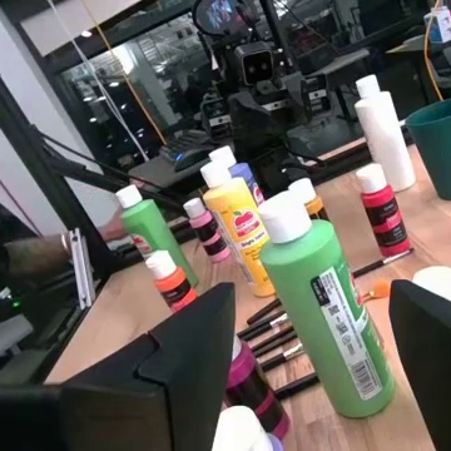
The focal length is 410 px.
A person stands across from the camera looking straight at it. To that person, is the yellow plastic bottle at (237, 231) on the right or left side of the tall green plastic paint bottle at (328, 312)?
A. right
B. left
Answer: A
Would the tall green plastic paint bottle at (328, 312) lead if the yellow plastic bottle at (237, 231) and the tall green plastic paint bottle at (328, 312) got reeled in toward the camera together?
A. no
B. yes
Answer: B
Does the tall green plastic paint bottle at (328, 312) lie within pixel columns 0 to width / 2?
A. no
B. yes
Answer: A
If a waterline drawn on the image rose steadily from its bottom edge, which of the yellow plastic bottle at (237, 231) or the tall green plastic paint bottle at (328, 312) would it reach last?
A. the yellow plastic bottle
B. the tall green plastic paint bottle
Answer: A
Compared with the tall green plastic paint bottle at (328, 312), does the yellow plastic bottle at (237, 231) need the focus ring turned more toward infinity?
A. no
B. yes
Answer: B
